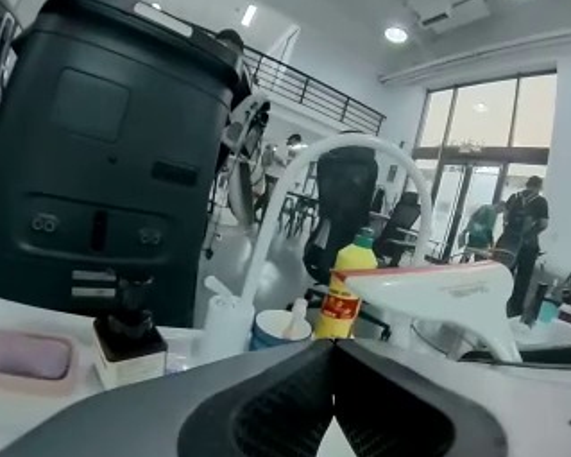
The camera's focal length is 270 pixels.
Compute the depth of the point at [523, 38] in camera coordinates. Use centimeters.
The point at [523, 38] sits about 289.5 centimeters away.
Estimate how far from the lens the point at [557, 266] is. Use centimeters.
Roughly 282.3 centimeters.
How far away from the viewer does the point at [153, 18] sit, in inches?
Approximately 17.1 inches.
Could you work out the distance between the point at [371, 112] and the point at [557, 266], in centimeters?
Around 552.6 centimeters.
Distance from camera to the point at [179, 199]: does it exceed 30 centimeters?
yep
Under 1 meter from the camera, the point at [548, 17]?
nope
